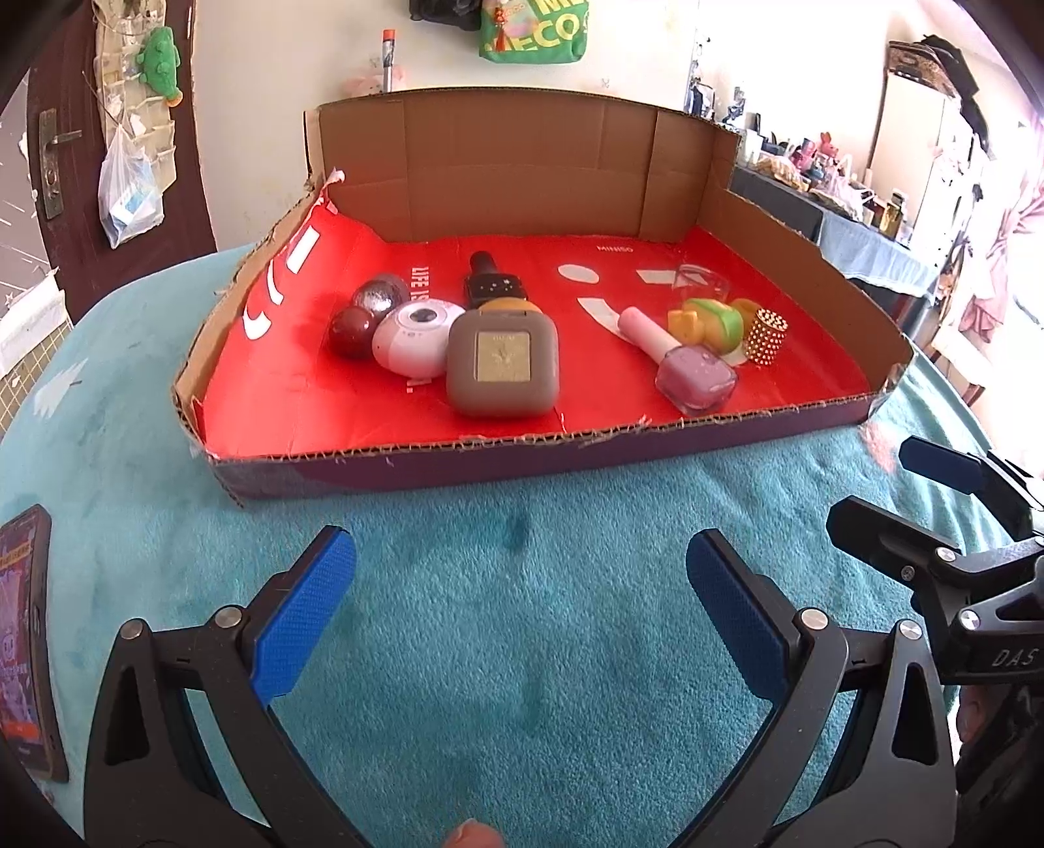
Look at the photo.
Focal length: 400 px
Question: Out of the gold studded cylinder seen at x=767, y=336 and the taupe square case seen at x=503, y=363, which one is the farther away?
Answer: Checking the gold studded cylinder seen at x=767, y=336 against the taupe square case seen at x=503, y=363, the farther from the camera turns out to be the gold studded cylinder.

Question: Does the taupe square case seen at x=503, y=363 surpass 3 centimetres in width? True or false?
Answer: true

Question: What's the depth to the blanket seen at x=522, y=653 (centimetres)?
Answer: The blanket seen at x=522, y=653 appears at a camera distance of 11.4 centimetres.

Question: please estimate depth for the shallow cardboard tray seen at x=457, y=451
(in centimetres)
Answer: Seen from the camera, the shallow cardboard tray seen at x=457, y=451 lies at a depth of 12.2 centimetres.

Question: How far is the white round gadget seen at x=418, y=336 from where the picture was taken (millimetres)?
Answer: The depth of the white round gadget seen at x=418, y=336 is 183 millimetres.

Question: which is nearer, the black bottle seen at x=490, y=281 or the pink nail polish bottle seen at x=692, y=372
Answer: Looking at the black bottle seen at x=490, y=281 and the pink nail polish bottle seen at x=692, y=372, the camera sits closer to the pink nail polish bottle.

